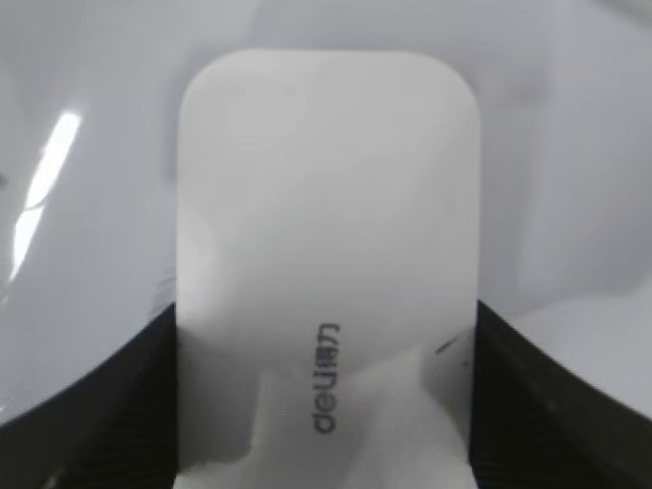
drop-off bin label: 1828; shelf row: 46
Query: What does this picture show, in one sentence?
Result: It shows a close-up of a pale, round-cornered object with printed lettering, with dark shapes at the lower corners and a blurry light grey surface behind it.
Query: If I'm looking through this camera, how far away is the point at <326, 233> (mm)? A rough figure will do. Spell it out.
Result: One hundred millimetres.
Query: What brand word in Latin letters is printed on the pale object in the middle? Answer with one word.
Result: deli
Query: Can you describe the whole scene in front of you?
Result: A pale, smooth object with rounded corners fills the middle of the view, with printed lettering on it. Dark shapes, probably gripper parts, show at the lower left and lower right. The background is a blurry, light grey, shiny surface with a bright streak of reflected light on the left.
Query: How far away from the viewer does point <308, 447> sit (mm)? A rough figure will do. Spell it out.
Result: Ninety-nine millimetres.
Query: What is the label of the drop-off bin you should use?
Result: The drop-off bin label is 1828.
